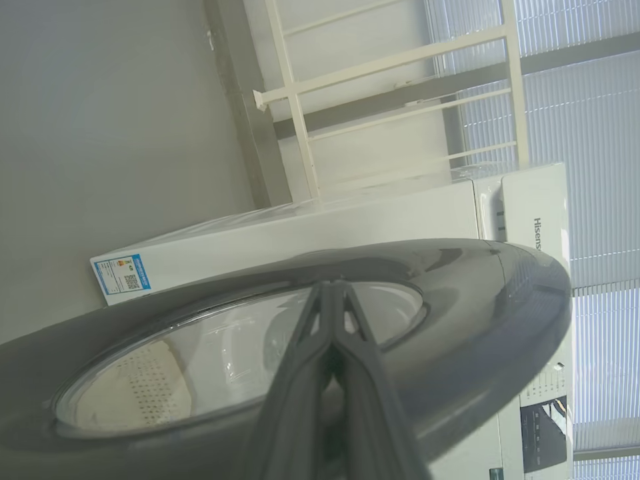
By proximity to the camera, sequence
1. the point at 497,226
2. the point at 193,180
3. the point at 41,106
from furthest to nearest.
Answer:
the point at 193,180 > the point at 41,106 > the point at 497,226

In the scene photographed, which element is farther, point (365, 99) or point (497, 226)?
point (365, 99)

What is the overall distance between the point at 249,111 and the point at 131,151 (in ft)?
1.55

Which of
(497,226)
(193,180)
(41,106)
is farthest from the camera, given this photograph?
(193,180)

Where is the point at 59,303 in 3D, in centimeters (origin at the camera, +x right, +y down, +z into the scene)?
(-41.8, 10.2, 54.2)

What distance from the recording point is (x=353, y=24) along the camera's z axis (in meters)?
1.05

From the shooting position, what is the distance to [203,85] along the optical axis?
96.5cm

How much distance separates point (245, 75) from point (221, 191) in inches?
16.44

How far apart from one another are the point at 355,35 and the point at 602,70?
846mm

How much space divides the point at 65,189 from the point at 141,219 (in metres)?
0.15

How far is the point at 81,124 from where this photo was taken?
616 mm

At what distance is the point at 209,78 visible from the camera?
1.00 meters

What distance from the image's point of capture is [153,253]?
0.57 m

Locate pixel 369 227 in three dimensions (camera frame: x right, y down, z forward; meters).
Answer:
(0.069, -0.017, 0.452)

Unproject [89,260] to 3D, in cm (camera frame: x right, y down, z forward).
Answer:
(-40.6, 3.6, 59.5)

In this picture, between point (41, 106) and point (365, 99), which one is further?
point (365, 99)

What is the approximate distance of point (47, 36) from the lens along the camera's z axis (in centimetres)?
57.3

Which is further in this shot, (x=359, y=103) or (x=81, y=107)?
(x=359, y=103)

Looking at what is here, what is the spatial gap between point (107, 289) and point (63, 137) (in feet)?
0.92

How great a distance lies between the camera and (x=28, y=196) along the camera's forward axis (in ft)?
1.70

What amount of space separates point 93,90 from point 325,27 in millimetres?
754

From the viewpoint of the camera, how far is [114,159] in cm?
67.3

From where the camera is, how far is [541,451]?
0.50m
